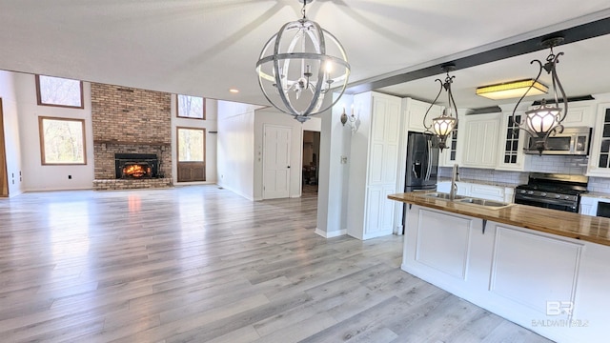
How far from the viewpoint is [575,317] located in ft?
6.61

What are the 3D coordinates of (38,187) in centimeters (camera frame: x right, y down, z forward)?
(-761, 45, 748)

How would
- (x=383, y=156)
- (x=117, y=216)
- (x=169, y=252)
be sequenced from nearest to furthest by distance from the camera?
(x=169, y=252) < (x=383, y=156) < (x=117, y=216)

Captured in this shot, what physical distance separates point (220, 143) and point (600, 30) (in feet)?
30.6

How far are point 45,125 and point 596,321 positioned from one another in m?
11.3

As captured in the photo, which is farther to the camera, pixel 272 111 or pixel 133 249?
pixel 272 111

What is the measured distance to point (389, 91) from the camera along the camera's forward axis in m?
4.12

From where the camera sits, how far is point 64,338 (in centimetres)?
193

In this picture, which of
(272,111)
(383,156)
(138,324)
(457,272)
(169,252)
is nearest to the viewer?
(138,324)

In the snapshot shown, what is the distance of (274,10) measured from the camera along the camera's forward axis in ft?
6.26

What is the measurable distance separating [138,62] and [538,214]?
443 centimetres

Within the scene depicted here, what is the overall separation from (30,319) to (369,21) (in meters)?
3.59

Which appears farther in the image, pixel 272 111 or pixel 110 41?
pixel 272 111

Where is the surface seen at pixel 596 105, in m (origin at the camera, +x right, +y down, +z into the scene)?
(4.16, -0.95, 3.74)

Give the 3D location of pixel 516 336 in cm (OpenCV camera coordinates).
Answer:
(170, 133, 211)

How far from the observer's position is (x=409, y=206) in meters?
3.14

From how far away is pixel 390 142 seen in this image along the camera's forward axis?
14.0 ft

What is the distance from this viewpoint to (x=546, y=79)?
10.3 ft

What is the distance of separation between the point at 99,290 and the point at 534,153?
626cm

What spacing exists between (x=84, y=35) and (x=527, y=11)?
3.55m

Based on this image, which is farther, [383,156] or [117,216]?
[117,216]

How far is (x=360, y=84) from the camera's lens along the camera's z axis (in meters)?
3.66

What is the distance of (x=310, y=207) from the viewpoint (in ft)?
21.4
